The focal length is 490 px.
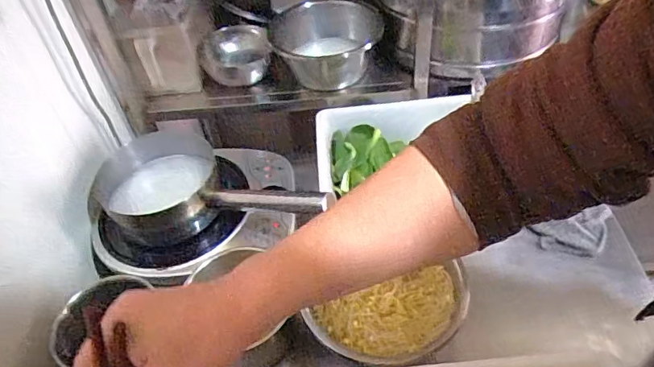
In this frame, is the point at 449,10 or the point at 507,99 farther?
the point at 449,10

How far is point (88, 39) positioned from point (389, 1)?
63.8 centimetres

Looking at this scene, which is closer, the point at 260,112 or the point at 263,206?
the point at 263,206

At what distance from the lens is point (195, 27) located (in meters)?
0.912

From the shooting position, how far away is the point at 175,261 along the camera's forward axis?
0.787m

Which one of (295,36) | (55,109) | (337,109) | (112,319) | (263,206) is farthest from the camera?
(295,36)

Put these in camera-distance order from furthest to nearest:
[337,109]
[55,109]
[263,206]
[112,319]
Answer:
[337,109]
[55,109]
[263,206]
[112,319]

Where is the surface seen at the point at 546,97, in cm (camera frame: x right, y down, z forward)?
(14.5, -5.7, 32.3)

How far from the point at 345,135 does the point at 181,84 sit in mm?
328

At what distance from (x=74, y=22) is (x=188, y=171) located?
29.5cm

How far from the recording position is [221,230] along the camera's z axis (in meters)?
0.785

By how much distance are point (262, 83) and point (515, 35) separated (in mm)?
469

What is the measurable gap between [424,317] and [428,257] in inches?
11.25

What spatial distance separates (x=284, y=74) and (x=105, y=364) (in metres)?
0.684

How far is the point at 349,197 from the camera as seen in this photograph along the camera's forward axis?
0.378 meters

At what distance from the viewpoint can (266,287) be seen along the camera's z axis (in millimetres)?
334

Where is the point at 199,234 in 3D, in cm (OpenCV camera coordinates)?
(-20.4, 8.2, 77.8)

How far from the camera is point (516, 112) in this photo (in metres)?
0.338

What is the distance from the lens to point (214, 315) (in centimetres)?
33.4

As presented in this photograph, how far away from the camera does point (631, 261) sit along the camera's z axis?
28.13 inches

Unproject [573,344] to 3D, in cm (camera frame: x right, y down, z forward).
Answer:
(34.9, 22.7, 68.9)

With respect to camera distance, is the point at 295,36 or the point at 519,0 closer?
the point at 519,0

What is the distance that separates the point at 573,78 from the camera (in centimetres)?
30.8
